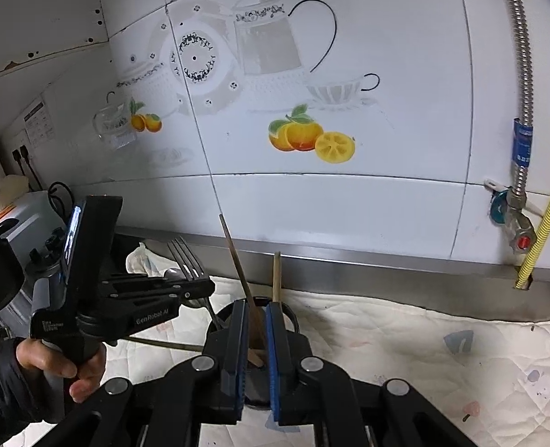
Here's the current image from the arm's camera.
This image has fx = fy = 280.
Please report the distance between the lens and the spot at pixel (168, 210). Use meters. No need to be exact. 0.46
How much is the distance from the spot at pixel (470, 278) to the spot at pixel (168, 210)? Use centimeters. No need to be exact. 48
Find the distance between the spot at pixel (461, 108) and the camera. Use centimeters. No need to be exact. 22
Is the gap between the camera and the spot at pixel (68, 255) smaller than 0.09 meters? Nope
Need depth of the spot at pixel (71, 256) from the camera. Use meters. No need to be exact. 0.16
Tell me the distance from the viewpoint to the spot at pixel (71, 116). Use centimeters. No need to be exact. 42
